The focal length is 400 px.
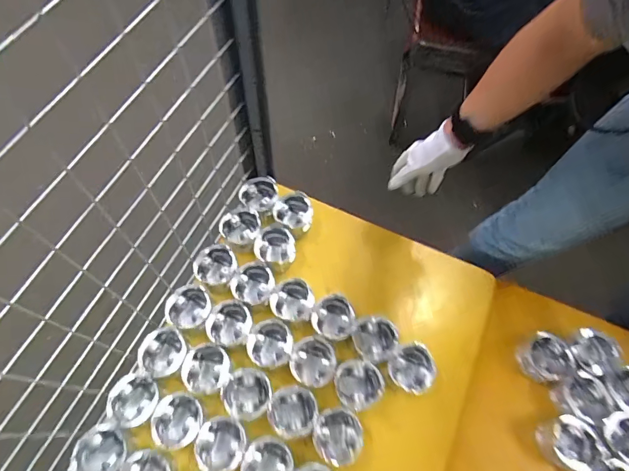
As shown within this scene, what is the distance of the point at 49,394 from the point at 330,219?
0.504 m

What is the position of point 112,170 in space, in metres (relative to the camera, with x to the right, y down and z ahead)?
(-0.210, -0.068, 0.421)

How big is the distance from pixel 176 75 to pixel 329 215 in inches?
15.53

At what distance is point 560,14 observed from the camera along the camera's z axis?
16.60 inches

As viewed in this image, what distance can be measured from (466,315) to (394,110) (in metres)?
0.878

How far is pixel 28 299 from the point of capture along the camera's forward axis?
1.264ft

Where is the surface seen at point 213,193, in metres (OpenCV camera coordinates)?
(-0.167, -0.069, 0.667)

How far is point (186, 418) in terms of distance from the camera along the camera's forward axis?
60.3 centimetres

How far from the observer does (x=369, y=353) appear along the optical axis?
64.5cm

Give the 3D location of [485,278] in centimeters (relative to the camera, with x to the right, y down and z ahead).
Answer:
(31.2, 7.8, 73.9)

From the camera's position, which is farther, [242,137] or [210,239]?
[210,239]

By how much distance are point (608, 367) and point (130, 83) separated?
783 millimetres

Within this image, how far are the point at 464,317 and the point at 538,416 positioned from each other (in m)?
0.189

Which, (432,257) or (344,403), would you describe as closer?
(344,403)

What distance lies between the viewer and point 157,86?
43.4 centimetres

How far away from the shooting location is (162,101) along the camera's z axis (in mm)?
452

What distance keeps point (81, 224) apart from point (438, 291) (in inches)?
23.22

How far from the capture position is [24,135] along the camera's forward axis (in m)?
0.316

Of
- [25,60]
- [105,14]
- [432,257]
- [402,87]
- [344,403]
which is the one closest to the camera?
[25,60]

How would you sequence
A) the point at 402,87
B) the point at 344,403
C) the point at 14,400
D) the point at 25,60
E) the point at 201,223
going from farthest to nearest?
the point at 402,87 → the point at 201,223 → the point at 344,403 → the point at 14,400 → the point at 25,60

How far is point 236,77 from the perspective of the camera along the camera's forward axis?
58.5 cm

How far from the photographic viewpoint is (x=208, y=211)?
0.678m

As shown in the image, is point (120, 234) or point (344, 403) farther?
point (344, 403)
